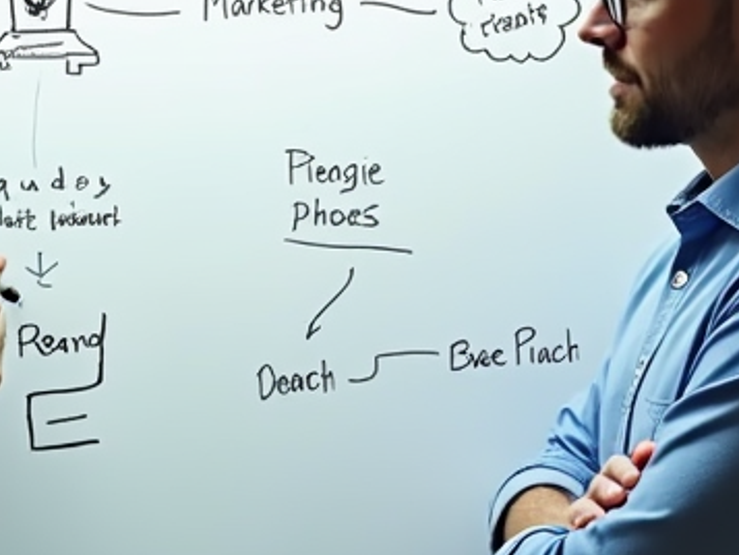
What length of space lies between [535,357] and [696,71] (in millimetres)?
537

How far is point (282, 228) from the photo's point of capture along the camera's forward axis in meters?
1.81

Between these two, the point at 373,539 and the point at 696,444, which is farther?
the point at 373,539

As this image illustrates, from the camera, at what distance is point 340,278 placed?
183 cm

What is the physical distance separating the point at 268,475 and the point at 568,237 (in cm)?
49

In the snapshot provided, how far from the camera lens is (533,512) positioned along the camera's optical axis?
5.23ft

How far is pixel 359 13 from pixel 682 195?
1.55 ft

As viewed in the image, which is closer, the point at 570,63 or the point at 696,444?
the point at 696,444

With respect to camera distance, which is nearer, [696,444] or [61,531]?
[696,444]

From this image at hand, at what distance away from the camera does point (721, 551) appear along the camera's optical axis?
49.9 inches

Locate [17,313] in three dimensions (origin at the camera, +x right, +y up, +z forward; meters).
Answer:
(-0.44, -0.05, 1.75)

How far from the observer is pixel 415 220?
1.84 metres

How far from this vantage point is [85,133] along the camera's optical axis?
1.76m

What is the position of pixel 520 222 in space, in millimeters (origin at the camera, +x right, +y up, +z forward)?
(189, 72, 1872)

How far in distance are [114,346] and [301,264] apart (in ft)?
0.85

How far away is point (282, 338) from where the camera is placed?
1.81 metres

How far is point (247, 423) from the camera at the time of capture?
1.81 metres

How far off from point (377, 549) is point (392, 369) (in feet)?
0.75

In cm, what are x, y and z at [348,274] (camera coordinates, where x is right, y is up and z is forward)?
(-3, 0, 183)

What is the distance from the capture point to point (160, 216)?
1778 mm

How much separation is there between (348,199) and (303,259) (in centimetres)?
10
